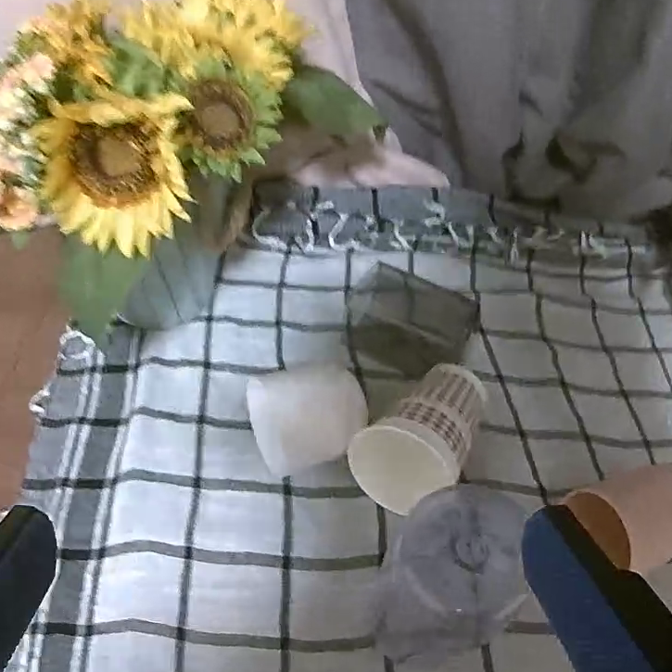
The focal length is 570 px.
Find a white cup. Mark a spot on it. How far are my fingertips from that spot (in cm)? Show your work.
Where the fingertips would meet: at (287, 496), depth: about 13.1 cm
White cup: at (307, 415), depth: about 35.0 cm
Forward = object depth - fingertip depth = 35.0 - 13.1 = 21.9 cm
Right of the fingertips: about 1.2 cm
Down from the fingertips: about 0.7 cm
Straight-line distance = sqrt(forward^2 + right^2 + down^2) = sqrt(21.9^2 + 1.2^2 + 0.7^2) = 21.9 cm
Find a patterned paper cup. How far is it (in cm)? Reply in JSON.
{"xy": [421, 438], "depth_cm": 31.7}
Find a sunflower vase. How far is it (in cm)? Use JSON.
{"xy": [147, 156], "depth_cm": 28.3}
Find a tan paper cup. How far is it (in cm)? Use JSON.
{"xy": [643, 517], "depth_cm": 27.6}
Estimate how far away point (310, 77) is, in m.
0.422
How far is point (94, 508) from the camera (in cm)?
35.6
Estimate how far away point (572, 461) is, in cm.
38.4
